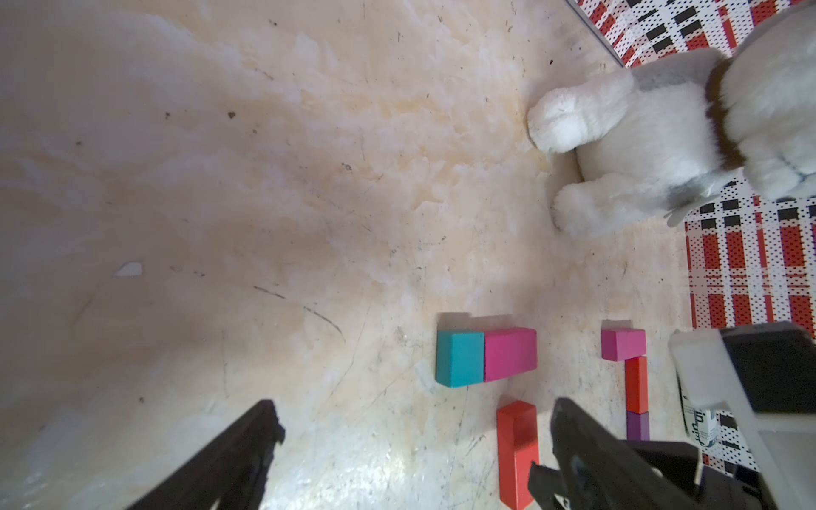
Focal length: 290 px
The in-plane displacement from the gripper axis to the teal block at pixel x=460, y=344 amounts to 3.0 cm right and 3.8 cm down.
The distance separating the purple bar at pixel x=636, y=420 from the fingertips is 37.5 cm.
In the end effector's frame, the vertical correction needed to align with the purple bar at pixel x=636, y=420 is 22.4 cm down.
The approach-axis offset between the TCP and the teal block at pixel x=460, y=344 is 7.1 cm.
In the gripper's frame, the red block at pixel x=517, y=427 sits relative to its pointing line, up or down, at 10.9 cm down.
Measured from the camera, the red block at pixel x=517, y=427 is 20.5 cm away.
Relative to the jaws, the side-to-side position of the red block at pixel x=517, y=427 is 7.6 cm right.
